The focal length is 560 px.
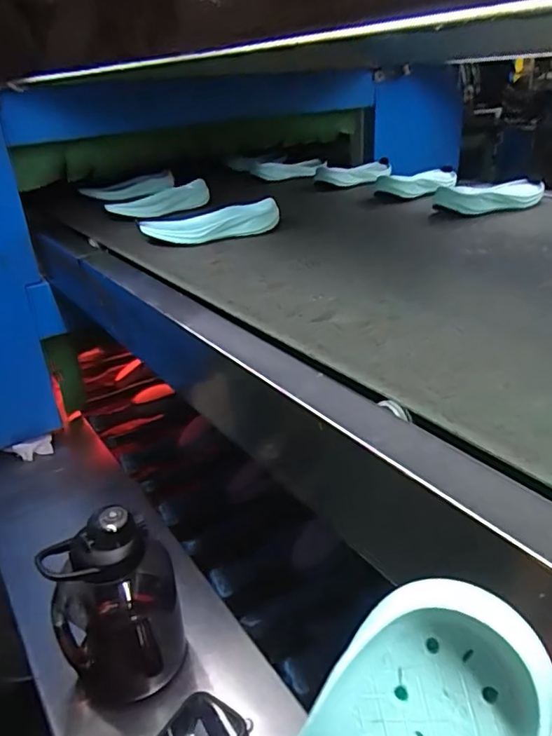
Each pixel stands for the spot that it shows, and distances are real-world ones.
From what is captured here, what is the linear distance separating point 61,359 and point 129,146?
545 mm

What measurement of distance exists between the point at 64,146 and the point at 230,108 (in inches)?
12.80

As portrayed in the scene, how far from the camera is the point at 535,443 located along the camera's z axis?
0.34 meters

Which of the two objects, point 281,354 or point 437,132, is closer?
point 281,354

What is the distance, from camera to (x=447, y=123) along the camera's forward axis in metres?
1.40

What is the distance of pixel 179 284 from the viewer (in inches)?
27.70

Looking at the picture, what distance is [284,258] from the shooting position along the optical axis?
747 millimetres

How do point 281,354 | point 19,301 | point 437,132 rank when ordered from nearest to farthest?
1. point 281,354
2. point 19,301
3. point 437,132

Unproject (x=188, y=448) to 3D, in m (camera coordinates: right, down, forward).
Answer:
(-0.187, 0.170, 1.191)

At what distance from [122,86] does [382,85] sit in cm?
57.7

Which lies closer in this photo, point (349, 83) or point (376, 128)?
point (349, 83)

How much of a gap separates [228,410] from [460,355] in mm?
294

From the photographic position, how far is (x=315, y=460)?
2.222 feet

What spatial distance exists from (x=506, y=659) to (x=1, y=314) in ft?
3.58

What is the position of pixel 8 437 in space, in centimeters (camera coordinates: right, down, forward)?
(-54.6, 14.2, 114.1)

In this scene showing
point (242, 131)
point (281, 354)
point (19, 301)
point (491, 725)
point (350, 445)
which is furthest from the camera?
point (242, 131)

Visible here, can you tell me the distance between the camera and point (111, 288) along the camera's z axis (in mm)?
695

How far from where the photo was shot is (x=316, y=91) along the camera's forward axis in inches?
43.22

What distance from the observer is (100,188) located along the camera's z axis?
123.9cm

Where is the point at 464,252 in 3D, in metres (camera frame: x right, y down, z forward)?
(0.236, -0.144, 0.702)

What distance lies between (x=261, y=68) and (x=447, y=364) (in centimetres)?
80.0

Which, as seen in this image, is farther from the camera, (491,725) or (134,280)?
(134,280)

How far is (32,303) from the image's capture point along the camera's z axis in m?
1.09
